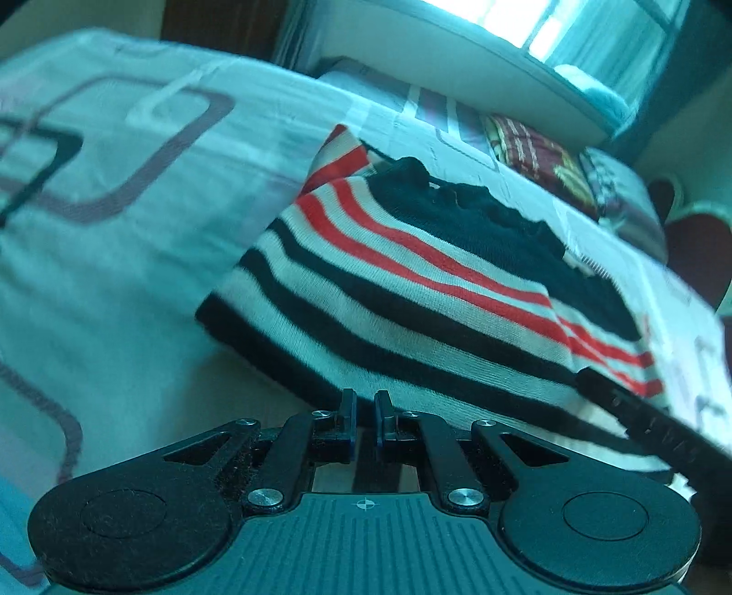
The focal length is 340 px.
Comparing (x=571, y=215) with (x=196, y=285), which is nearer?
(x=196, y=285)

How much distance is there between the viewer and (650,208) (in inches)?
46.98

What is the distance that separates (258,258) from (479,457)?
0.452 feet

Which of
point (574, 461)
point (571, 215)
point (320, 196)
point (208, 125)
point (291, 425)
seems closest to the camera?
point (574, 461)

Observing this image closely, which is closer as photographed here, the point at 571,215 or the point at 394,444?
the point at 394,444

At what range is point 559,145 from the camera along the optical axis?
137.5cm

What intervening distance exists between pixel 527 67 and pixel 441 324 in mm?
1955

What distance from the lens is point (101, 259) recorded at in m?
0.174

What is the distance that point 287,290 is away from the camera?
176 millimetres

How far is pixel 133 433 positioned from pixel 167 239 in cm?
13.2

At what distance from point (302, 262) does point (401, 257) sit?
0.077 m

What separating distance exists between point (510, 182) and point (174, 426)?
49.7 cm

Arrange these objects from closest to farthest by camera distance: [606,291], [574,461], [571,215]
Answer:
1. [574,461]
2. [606,291]
3. [571,215]

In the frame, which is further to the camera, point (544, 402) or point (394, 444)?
point (544, 402)

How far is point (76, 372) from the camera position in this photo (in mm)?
136

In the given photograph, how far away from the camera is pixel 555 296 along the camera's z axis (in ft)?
0.910

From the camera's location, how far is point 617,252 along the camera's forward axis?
48.5 centimetres

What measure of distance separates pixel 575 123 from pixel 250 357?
2182mm

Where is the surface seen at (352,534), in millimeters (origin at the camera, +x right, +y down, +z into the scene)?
(-3, 38, 51)

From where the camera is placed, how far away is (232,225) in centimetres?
23.0

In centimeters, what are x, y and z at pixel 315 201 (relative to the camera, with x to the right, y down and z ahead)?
(-3.5, -7.8, 22.1)

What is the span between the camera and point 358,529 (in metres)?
0.052

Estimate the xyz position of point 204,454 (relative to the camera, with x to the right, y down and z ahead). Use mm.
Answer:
(-42, 36, 77)
